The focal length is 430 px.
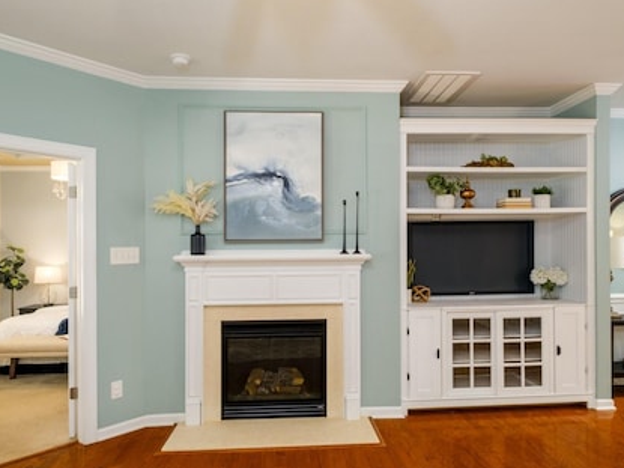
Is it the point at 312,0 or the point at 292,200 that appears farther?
the point at 292,200

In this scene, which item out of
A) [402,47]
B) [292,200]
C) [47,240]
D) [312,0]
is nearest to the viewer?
[312,0]

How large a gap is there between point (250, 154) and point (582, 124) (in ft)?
9.00

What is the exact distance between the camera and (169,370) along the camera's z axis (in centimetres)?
334

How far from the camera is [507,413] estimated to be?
3.56 meters

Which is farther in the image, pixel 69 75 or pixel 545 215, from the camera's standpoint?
pixel 545 215

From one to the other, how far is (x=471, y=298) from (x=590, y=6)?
7.68 ft

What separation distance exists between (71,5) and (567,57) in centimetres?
319

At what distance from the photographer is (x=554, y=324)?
11.9 feet

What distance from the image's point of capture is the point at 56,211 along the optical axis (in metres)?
6.19

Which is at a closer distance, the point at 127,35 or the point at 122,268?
the point at 127,35

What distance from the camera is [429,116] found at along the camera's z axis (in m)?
4.14

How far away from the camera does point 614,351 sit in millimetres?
4225

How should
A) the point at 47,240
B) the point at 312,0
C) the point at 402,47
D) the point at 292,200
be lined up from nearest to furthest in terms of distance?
the point at 312,0
the point at 402,47
the point at 292,200
the point at 47,240

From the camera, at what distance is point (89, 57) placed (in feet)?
9.92

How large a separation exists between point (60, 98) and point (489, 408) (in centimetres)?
406

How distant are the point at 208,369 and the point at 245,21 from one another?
2.45 meters

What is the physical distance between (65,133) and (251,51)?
139 centimetres

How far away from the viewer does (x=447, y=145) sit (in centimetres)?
404

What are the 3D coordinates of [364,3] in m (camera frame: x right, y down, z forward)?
(0.29, -1.25, 2.39)

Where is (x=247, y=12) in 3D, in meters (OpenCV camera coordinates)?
(-0.37, -1.25, 2.48)

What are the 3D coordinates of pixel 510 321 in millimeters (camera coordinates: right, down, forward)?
(1659, 731, 3614)

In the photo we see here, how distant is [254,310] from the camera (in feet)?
11.1
